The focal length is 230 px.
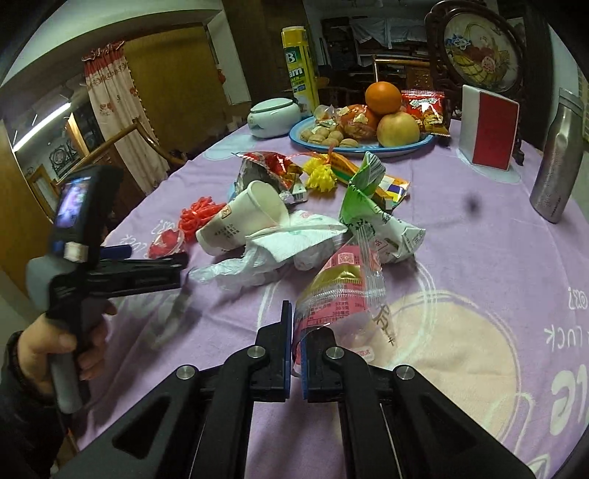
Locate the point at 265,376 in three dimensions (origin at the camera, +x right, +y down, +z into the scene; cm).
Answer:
(-1.1, 4.4, 7.1)

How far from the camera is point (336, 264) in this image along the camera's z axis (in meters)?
0.128

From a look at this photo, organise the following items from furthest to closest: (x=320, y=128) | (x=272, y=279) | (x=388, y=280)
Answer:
(x=320, y=128) > (x=272, y=279) > (x=388, y=280)

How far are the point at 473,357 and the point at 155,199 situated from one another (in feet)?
1.821

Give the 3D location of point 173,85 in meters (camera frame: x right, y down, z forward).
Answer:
(-1.119, -1.509, 1.430)

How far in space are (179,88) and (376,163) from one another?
89.46 inches

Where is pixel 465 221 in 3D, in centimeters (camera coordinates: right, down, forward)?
(20.1, -3.4, 21.3)

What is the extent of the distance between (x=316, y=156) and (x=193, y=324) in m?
0.242

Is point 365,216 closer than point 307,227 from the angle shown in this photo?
Yes

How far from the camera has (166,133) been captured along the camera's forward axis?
1.582 meters

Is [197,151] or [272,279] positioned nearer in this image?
[272,279]

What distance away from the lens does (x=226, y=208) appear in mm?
192

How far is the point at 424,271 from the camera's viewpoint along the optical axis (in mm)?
185

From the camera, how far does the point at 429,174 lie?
0.291 meters

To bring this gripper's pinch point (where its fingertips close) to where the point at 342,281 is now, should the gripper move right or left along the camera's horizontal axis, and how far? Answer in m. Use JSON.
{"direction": "right", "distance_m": 0.023}

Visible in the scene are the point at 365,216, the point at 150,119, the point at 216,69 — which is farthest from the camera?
the point at 216,69

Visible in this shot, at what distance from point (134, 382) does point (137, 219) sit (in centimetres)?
33.1

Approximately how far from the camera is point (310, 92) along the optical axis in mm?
484

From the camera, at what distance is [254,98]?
202.3cm

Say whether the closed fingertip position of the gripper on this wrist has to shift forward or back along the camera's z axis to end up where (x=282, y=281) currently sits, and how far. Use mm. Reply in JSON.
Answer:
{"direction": "forward", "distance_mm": 82}

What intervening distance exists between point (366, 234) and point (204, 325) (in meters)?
0.166

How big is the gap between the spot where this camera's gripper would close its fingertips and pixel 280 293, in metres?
0.074

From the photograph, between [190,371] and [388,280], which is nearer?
[190,371]

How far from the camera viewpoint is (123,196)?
0.834 metres

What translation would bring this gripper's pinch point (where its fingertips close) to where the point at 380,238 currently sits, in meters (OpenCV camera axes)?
(0.066, -0.046, 0.040)

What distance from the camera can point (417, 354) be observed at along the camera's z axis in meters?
0.138

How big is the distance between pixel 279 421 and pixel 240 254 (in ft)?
0.578
